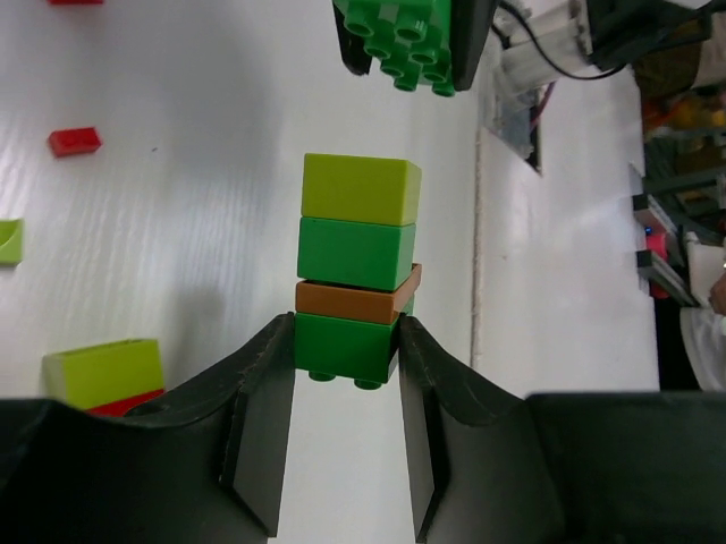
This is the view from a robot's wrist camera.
[request] Depth to the green curved brick at (404, 33), please. Use mm.
[reply] 122 millimeters.
[request] how long is the long green brick at (92, 376) actually, not in the image
Use mm.
[reply] 43 millimeters.
[request] Looking at the long green brick at (92, 376), how wide is it? Use mm.
[reply] 20 millimeters.
